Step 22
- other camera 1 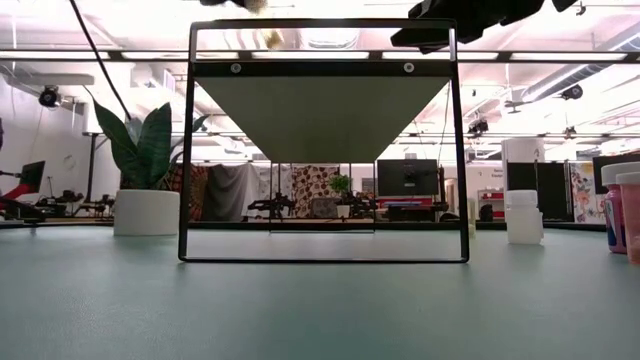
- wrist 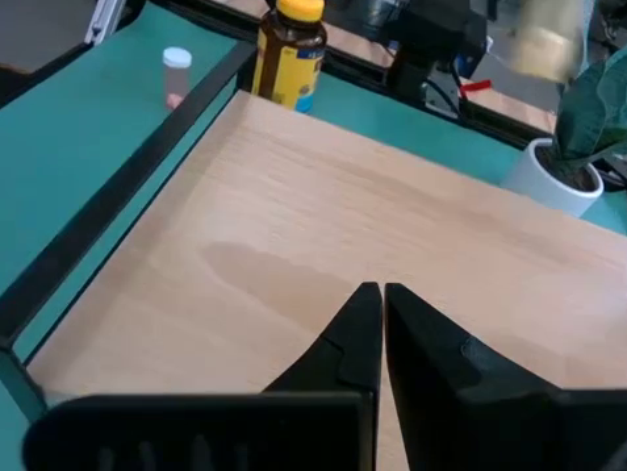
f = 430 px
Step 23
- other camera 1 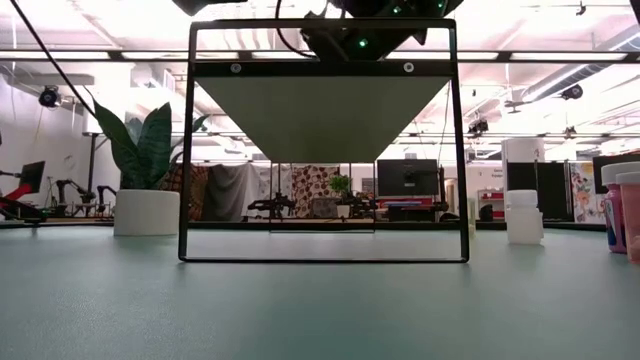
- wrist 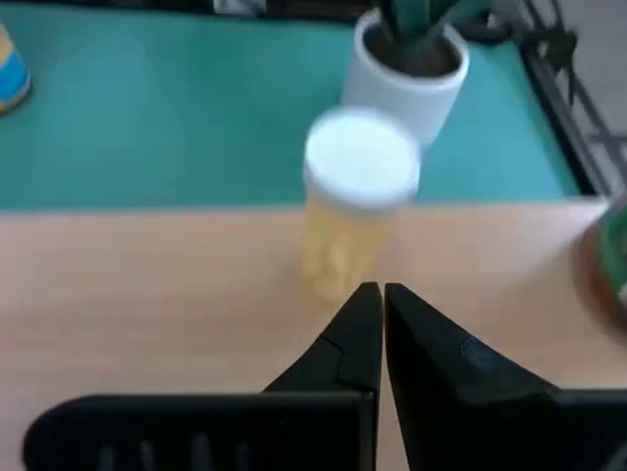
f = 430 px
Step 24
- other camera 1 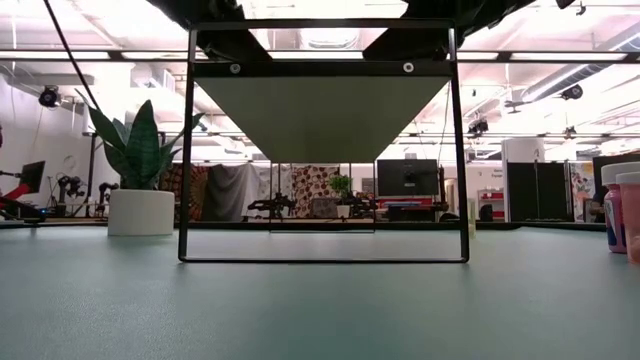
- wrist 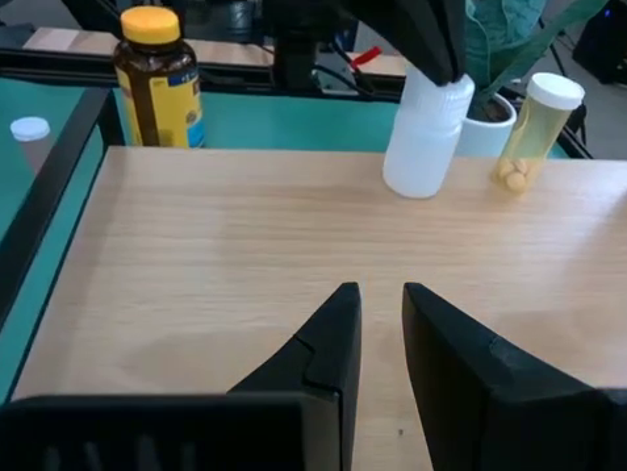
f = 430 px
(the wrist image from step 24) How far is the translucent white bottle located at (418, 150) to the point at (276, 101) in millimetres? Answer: 384
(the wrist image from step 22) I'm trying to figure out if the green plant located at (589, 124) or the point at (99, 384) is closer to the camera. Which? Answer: point at (99, 384)
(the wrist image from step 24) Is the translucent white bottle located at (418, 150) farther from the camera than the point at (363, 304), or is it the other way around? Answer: translucent white bottle located at (418, 150)
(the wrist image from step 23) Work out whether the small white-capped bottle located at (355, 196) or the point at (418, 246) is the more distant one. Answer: point at (418, 246)
